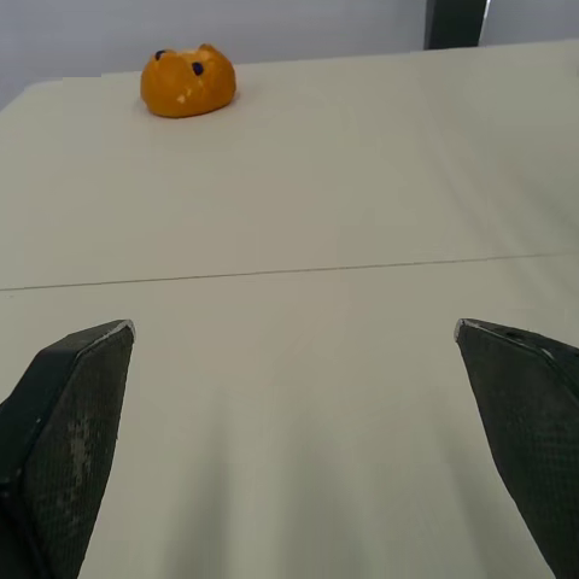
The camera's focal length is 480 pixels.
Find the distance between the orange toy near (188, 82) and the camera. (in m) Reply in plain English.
From where the picture was taken, the orange toy near (188, 82) is about 0.398 m away.
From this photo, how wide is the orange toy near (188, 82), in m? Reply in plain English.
For the orange toy near (188, 82), the width is 0.055 m.
